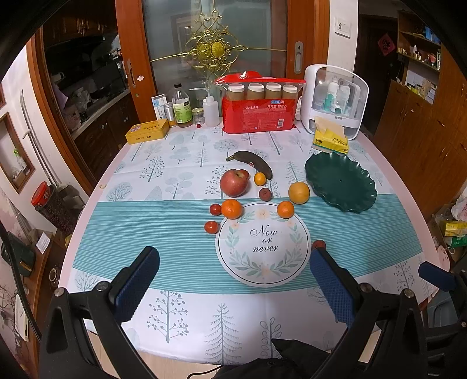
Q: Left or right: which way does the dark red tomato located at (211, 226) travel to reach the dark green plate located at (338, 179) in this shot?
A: Right.
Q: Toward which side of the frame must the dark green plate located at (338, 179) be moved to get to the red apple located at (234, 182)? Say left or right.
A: Left.
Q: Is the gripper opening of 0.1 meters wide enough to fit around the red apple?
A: Yes.
